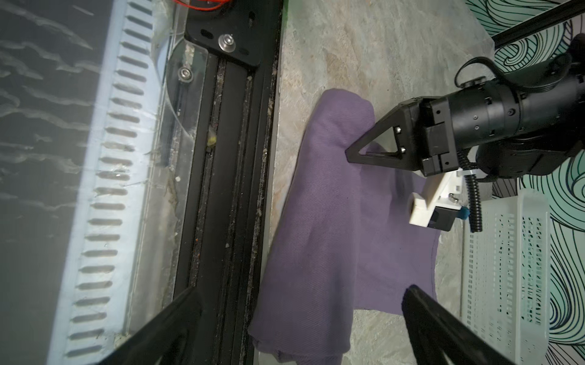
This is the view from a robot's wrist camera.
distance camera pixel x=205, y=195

It's about 19.7 cm away.

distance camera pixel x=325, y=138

It's about 24.9 cm away.

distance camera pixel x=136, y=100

It's about 16.7 cm away.

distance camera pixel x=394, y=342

It's about 36.0 cm away.

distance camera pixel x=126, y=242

It's about 16.5 cm away.

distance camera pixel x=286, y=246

It's about 22.7 cm away.

